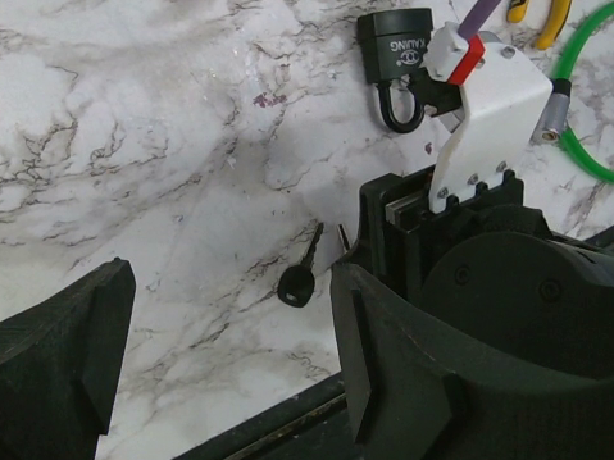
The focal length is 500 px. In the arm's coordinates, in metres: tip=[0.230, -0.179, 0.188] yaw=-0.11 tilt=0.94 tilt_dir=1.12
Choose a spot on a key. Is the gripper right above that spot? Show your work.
Key: at (296, 285)
Spot straight below the gripper: (123, 240)
Offset right in the picture ≈ 0.119 m
Offset up in the picture ≈ -0.034 m
Picture right, in the arm's axes = (cos(yaw), sin(yaw)) = (cos(-0.11), sin(-0.11)) = (0.994, -0.110)
Picture up, in the arm's axes = (-sin(yaw), cos(yaw)) = (0.110, 0.994)
Move = offset right * picture right + offset up * picture up = 0.119 * (0.994, -0.110) + (-0.034) * (0.110, 0.994) = (0.115, -0.047) m
Goal = tip + move = (0.230, -0.179) + (0.115, -0.047) = (0.345, -0.226) m
Length of the move = sqrt(0.115^2 + (-0.047)^2) = 0.124 m
Lined up (within 0.02 m)? 0.124 >= 0.02, so no
